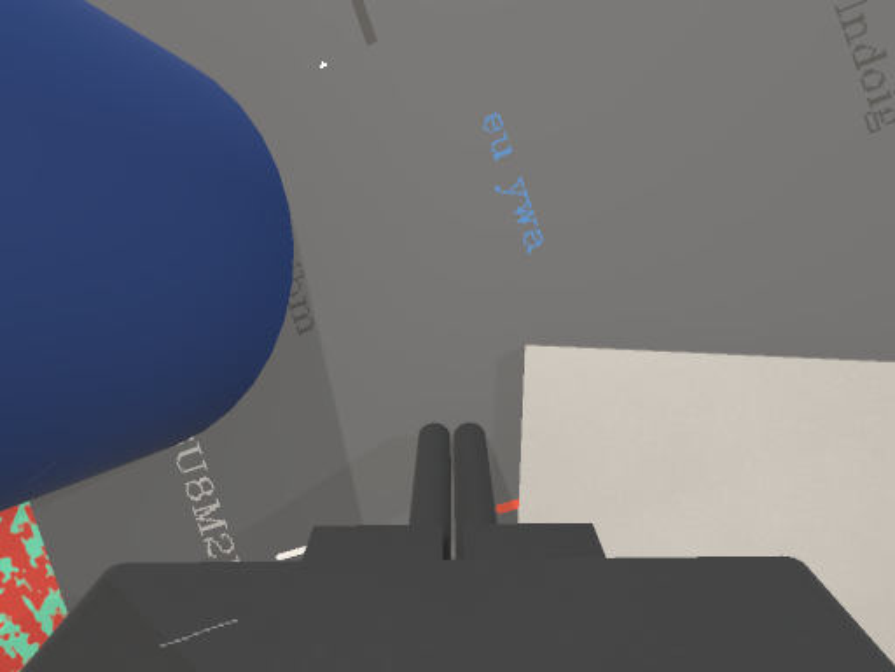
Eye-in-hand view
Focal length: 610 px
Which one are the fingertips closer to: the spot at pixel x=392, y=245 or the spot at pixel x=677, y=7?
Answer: spot at pixel x=392, y=245
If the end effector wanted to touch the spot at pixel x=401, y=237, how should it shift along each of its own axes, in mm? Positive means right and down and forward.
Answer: (-10, -38, 12)
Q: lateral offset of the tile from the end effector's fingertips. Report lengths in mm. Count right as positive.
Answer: 47
